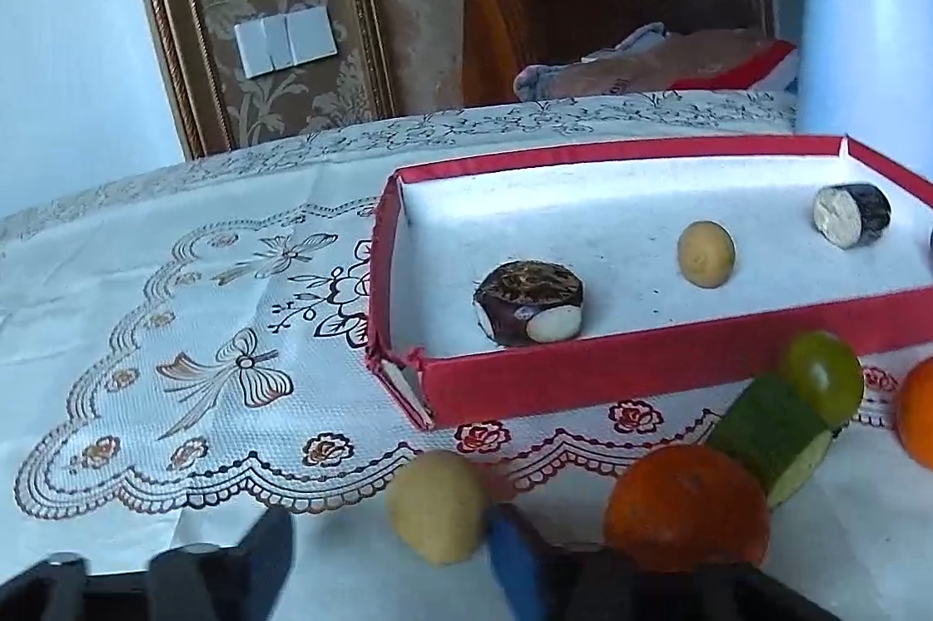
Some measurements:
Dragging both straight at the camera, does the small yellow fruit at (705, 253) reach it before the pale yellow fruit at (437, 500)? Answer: No.
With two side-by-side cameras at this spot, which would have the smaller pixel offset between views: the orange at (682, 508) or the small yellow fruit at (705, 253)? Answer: The small yellow fruit.
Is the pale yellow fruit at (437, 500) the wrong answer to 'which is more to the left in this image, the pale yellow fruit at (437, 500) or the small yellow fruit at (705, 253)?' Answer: No.
